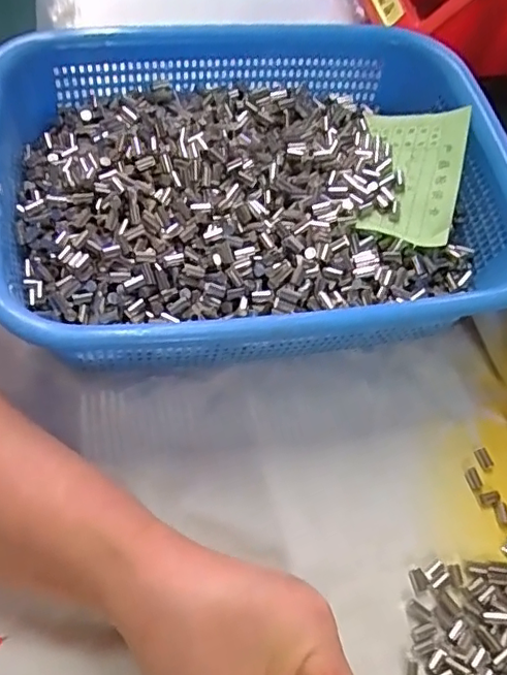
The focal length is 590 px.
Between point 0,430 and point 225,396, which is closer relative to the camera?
point 0,430

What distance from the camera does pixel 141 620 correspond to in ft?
0.685

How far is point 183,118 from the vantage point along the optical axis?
1.154ft

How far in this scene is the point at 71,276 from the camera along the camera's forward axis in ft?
0.990

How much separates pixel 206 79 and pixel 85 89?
75 mm

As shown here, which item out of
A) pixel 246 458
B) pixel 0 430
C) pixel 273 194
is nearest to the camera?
pixel 0 430

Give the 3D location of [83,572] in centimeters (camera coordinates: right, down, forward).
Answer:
(-6.5, 9.0, 22.1)

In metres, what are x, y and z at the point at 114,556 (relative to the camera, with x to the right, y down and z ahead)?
(-0.052, 0.083, 0.217)

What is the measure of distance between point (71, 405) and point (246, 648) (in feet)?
0.519

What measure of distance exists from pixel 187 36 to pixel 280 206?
0.396 ft

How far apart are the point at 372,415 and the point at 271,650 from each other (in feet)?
0.502

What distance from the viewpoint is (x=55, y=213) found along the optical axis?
311mm

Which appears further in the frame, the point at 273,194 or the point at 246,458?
the point at 273,194

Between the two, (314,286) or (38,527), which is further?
(314,286)

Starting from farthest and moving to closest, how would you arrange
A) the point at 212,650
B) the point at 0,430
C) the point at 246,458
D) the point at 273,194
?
the point at 273,194 → the point at 246,458 → the point at 0,430 → the point at 212,650

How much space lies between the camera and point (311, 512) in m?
0.299

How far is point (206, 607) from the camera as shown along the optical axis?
208 millimetres

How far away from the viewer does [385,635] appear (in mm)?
277

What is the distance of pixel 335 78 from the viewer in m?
0.394

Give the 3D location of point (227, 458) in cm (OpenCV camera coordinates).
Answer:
(-1.4, 6.3, 30.5)

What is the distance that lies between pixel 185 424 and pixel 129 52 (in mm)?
225

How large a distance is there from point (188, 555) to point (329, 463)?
112 millimetres

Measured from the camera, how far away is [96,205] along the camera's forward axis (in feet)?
1.042
